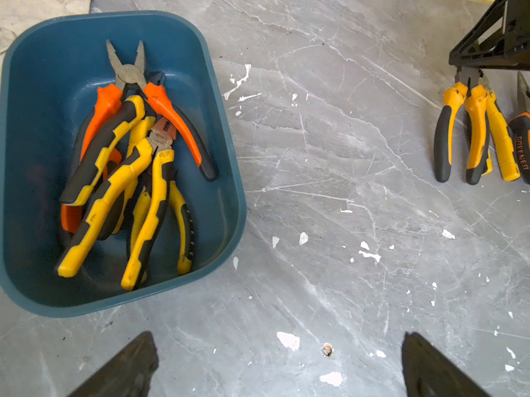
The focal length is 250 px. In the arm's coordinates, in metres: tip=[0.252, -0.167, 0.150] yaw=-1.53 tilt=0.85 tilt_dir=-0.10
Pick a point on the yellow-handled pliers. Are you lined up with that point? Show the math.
Yellow-handled pliers: at (442, 141)
Where the gripper would land if lowered vertically: (251, 323)
Offset right in the image ≈ 0.222 m
Offset up in the image ≈ 0.184 m
Image right, in the arm's axes = (cos(yaw), sin(yaw)) = (cos(-1.53), sin(-1.53)) = (0.041, -0.999)
Image up, in the arm's axes = (-sin(yaw), cos(yaw)) = (0.999, 0.041)
Move = offset right × image right + offset up × image up = 0.222 × (0.041, -0.999) + 0.184 × (0.999, 0.041) = (0.193, -0.214) m
New position = tip + move = (0.252, -0.167) + (0.193, -0.214) = (0.445, -0.381) m
Length of the move = √(0.193² + (-0.214)²) = 0.288 m
Lined up (within 0.02 m)? 0.288 ≥ 0.02, so no
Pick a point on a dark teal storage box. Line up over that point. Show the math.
Dark teal storage box: at (42, 102)
Where the gripper would land if lowered vertically: (251, 323)
Offset right in the image ≈ -0.198 m
Offset up in the image ≈ 0.177 m
Image right, in the arm's axes = (cos(yaw), sin(yaw)) = (cos(-1.53), sin(-1.53)) = (0.041, -0.999)
Image up, in the arm's axes = (-sin(yaw), cos(yaw)) = (0.999, 0.041)
Move = offset right × image right + offset up × image up = -0.198 × (0.041, -0.999) + 0.177 × (0.999, 0.041) = (0.169, 0.205) m
New position = tip + move = (0.252, -0.167) + (0.169, 0.205) = (0.421, 0.038) m
Length of the move = √(0.169² + 0.205²) = 0.266 m
Lined up to begin with (within 0.02 m)? 0.266 ≥ 0.02, so no
